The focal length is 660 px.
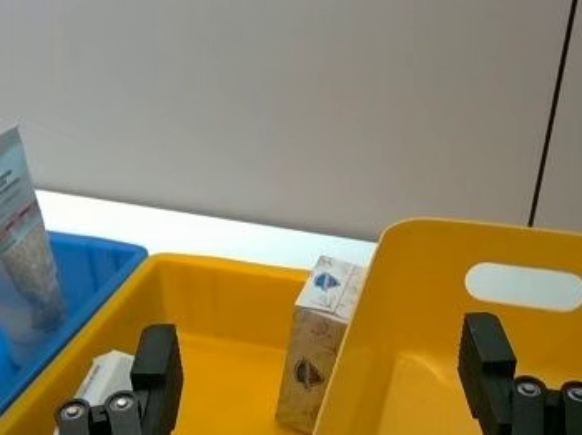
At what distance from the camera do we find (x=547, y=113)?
556mm

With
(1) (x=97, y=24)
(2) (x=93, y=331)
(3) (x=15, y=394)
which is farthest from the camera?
(1) (x=97, y=24)

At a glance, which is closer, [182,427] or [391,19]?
[182,427]

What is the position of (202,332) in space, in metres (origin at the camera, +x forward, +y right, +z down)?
(0.510, -0.070, 0.091)

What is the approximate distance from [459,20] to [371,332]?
0.28 meters

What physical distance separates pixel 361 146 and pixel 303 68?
0.09 meters

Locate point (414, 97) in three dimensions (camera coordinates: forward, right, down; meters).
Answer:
(0.587, 0.109, -0.105)

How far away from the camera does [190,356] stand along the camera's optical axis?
1.622ft

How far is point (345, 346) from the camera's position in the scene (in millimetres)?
343

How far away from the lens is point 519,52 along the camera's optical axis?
0.54 m

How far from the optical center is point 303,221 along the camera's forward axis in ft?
2.25

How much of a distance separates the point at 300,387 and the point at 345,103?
0.976 feet

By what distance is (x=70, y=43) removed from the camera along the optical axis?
0.68m

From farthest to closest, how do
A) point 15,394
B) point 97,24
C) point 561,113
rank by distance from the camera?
point 97,24 → point 561,113 → point 15,394

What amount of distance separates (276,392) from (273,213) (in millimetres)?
265

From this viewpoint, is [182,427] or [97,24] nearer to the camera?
[182,427]

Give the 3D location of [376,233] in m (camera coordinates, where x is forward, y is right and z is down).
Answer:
(0.663, 0.087, 0.017)

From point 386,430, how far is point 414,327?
0.09 m

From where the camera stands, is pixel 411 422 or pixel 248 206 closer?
pixel 411 422

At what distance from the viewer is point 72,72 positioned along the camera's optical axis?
68.9cm

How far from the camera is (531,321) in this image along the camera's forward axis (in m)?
0.46

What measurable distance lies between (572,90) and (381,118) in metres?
0.16

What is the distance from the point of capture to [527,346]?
47.0 centimetres
